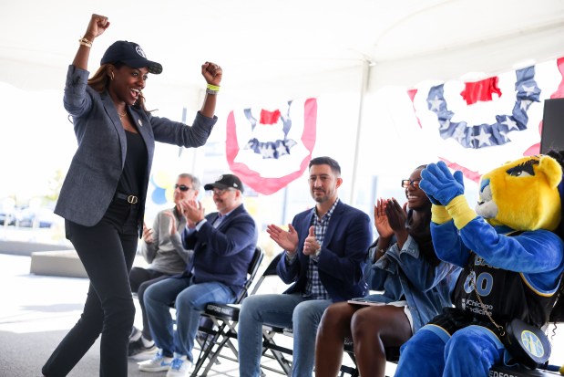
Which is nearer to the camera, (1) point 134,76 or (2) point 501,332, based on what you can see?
(2) point 501,332

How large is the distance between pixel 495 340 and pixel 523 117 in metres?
2.53

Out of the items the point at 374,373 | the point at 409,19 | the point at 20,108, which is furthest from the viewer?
the point at 20,108

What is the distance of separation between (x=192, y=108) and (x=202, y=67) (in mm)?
3466

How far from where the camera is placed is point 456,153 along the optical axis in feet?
14.5

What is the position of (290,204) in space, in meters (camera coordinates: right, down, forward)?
(0.24, 0.49, 16.83)

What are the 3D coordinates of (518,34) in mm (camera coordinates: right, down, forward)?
(1684, -1095, 4012)

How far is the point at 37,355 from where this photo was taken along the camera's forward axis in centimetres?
398

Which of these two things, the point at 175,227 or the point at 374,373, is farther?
the point at 175,227

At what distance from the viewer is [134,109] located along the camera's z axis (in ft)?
9.09

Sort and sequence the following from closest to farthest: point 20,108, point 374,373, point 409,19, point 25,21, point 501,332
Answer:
point 501,332 → point 374,373 → point 409,19 → point 25,21 → point 20,108

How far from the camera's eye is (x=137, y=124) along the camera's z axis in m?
2.64

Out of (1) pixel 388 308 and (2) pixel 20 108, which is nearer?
(1) pixel 388 308

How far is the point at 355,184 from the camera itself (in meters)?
4.85

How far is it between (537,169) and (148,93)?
488 cm

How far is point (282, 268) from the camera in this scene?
3.50 meters

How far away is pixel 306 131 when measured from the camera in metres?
5.67

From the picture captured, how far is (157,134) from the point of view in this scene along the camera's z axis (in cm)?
291

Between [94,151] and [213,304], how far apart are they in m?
1.68

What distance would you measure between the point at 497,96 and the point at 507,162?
214 centimetres

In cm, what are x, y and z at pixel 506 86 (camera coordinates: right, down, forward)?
(164, -75, 413)

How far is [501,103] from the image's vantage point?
417cm

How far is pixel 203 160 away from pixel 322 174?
133 inches
